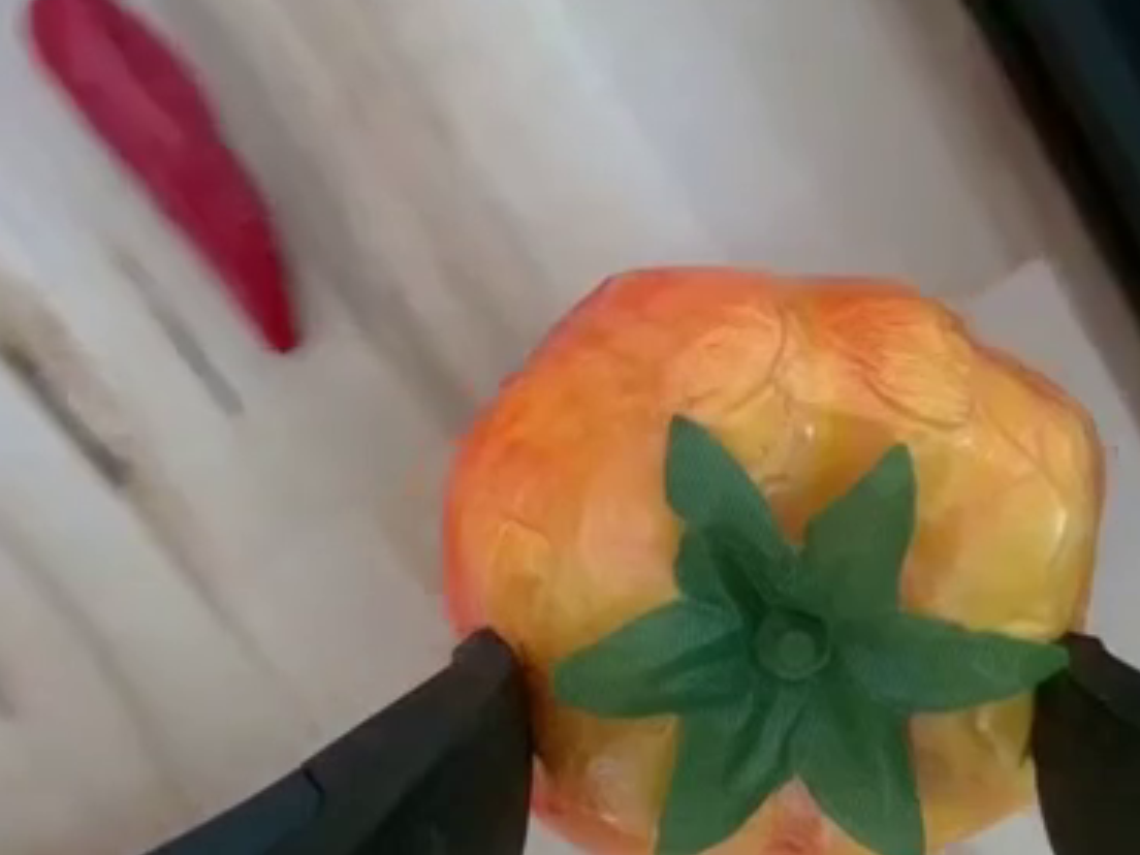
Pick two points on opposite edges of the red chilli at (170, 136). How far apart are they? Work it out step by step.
Real size ≈ 1.4 cm
Opposite edges: (130, 170), (209, 105)
Size in the image = √((209 − 130)² + (170 − 105)²) = 102 px
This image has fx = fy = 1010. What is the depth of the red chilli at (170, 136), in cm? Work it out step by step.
Distance from the camera = focal length × real size / size in the image = 1010 × 1.4 / 102 = 13.9 cm
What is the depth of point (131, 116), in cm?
13.8
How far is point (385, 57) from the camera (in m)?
0.146
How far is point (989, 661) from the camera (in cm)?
9.9
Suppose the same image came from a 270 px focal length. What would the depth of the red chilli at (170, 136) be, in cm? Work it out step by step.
Distance from the camera = focal length × real size / size in the image = 270 × 1.4 / 102 = 3.7 cm
